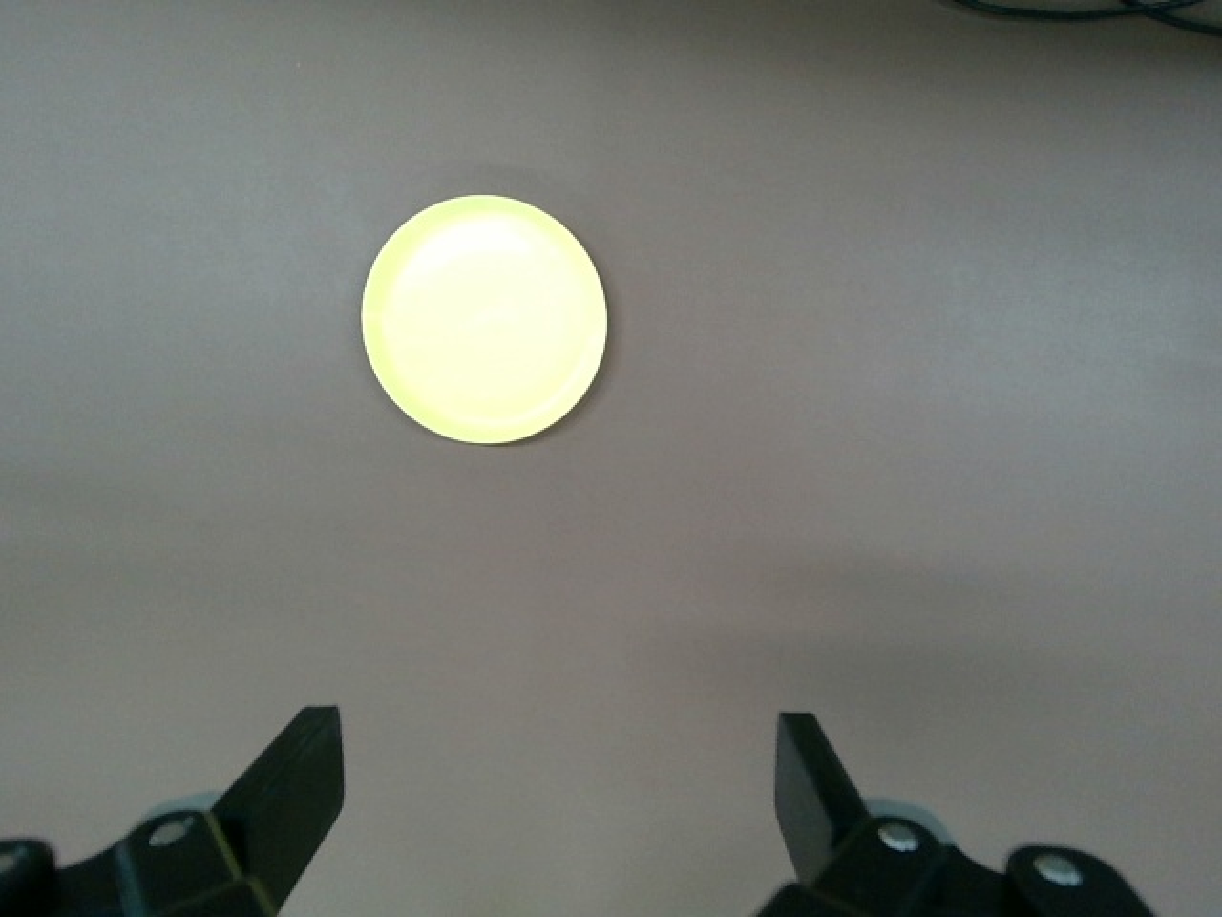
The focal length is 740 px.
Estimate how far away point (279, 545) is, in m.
0.592
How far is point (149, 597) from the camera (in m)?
0.596
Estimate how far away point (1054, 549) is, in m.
0.596
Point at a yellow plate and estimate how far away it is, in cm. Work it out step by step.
Pixel: (485, 304)
Edge pixels: (484, 195), (484, 442)
Apparent size = 442 - 195 = 247 px
True size ≈ 18.7 cm
Distance from the camera = focal length × true size / apparent size = 740 × 18.7 / 247 = 56.0 cm
